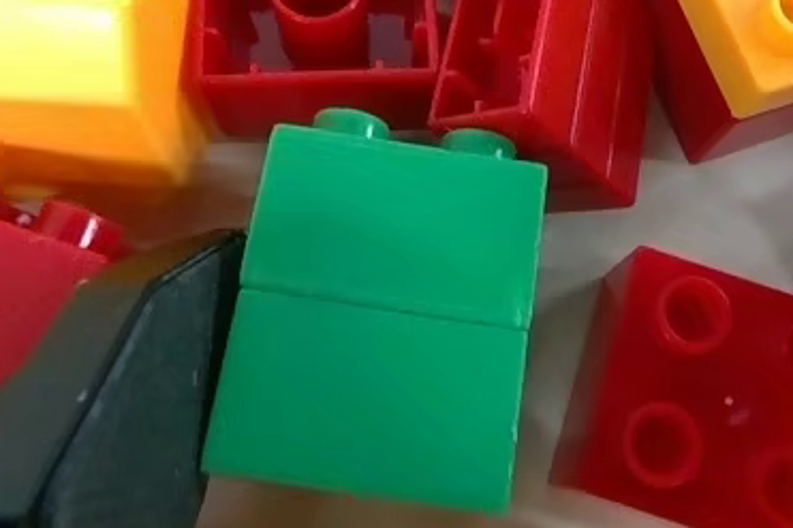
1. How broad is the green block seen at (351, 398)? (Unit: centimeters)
Somewhere near 1.8 centimeters.
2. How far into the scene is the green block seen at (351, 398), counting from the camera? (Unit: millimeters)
It's roughly 85 millimeters from the lens.
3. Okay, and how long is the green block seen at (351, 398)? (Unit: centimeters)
Looks like 3.0 centimeters.
